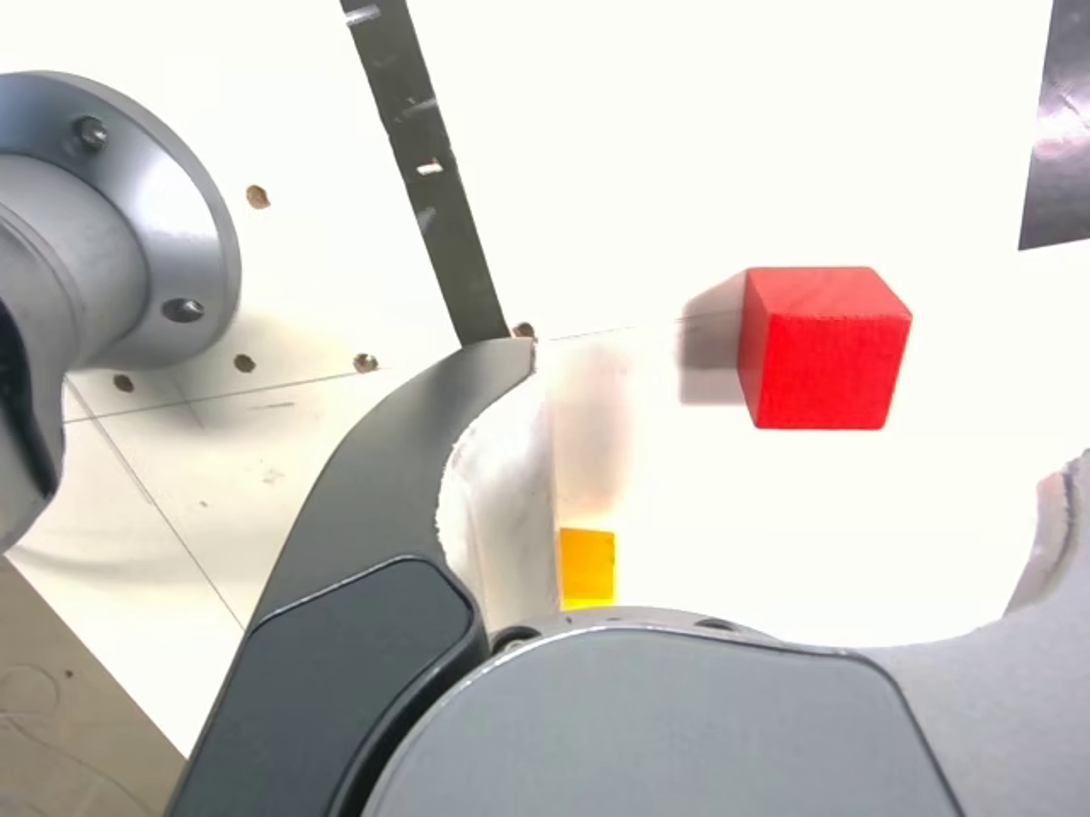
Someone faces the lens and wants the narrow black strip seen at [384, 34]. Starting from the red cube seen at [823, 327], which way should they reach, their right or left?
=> right
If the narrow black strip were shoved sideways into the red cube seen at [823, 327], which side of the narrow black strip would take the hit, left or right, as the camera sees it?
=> right
